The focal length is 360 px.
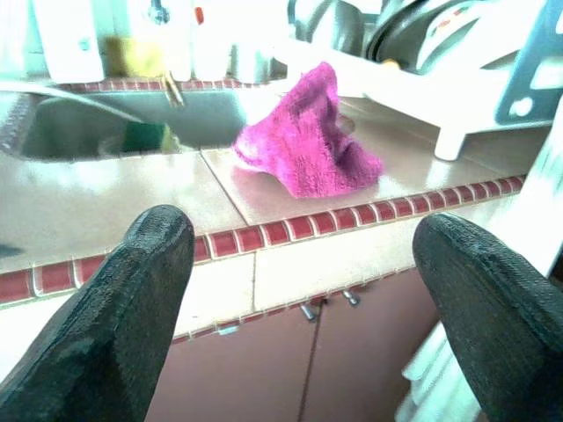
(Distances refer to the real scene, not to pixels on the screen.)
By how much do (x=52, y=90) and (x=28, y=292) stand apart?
42.3 cm

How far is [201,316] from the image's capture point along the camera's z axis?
0.258 metres

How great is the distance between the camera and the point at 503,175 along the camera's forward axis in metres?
0.372

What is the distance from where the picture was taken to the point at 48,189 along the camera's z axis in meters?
0.275

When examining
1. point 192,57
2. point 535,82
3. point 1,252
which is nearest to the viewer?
point 1,252

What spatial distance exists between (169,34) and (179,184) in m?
0.409

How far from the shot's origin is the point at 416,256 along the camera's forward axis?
0.103m

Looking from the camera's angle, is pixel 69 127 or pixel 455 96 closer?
pixel 455 96

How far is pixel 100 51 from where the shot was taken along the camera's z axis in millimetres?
572

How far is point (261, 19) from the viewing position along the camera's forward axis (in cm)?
63.4

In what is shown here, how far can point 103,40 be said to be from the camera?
581 mm

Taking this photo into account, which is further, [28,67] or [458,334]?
[28,67]

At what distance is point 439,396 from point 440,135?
0.347 m

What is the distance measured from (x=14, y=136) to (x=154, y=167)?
0.170 m

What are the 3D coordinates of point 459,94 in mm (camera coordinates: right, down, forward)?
(166, -109, 337)

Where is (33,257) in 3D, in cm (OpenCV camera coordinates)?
(-14.7, 2.8, 20.8)

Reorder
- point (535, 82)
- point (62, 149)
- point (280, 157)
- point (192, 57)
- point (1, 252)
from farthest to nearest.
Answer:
point (192, 57) > point (62, 149) > point (535, 82) > point (280, 157) > point (1, 252)

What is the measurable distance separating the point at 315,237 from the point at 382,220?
6.2 cm

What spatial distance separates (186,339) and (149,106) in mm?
444

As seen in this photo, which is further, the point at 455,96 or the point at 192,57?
the point at 192,57

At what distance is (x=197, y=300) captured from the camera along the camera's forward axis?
24.5 cm

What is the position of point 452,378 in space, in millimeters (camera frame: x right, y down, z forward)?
(217, 218, 460)

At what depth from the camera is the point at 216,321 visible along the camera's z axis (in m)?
0.269
